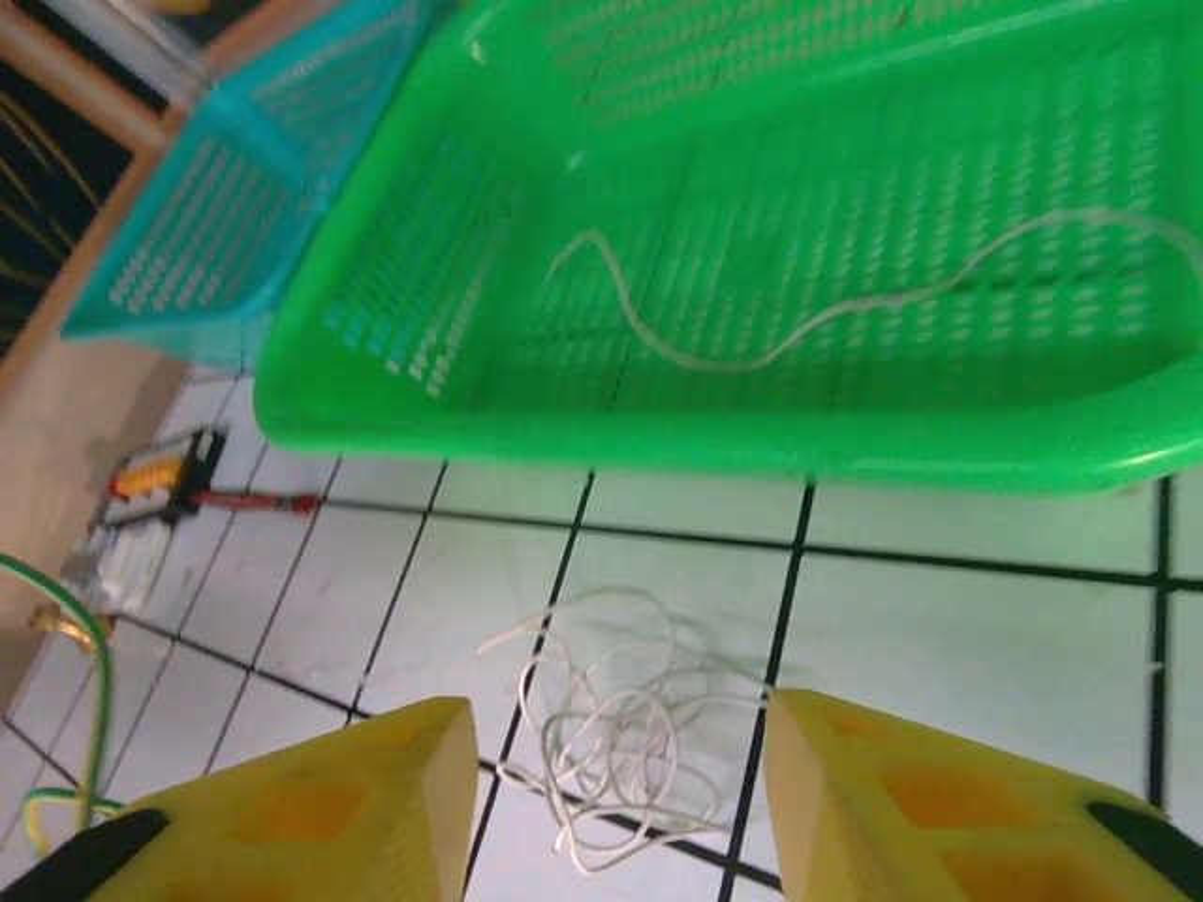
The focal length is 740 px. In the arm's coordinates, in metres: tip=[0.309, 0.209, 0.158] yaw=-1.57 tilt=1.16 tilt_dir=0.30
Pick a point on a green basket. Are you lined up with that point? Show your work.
Green basket: pixel (779, 160)
Going straight down, the gripper lands at: (929, 853)
Error right in the picture ≈ 0.008 m, ignoring height (the point only appears left of the landing spot because of the viewpoint)
Error up in the picture ≈ 0.276 m
Picture right, in the arm's axes = (cos(yaw), sin(yaw)) = (cos(-1.57), sin(-1.57)) = (0.001, -1.000)
Picture up, in the arm's axes = (-sin(yaw), cos(yaw)) = (1.000, 0.001)
Move = error right × picture right + error up × picture up = 0.008 × (0.001, -1.000) + 0.276 × (1.000, 0.001) = (0.276, -0.008) m
New position = tip + move = (0.309, 0.209) + (0.276, -0.008) = (0.585, 0.201) m
Length of the move = √(0.276² + (-0.008)²) = 0.276 m
Lined up (within 0.02 m)? 0.276 ≥ 0.02, so no
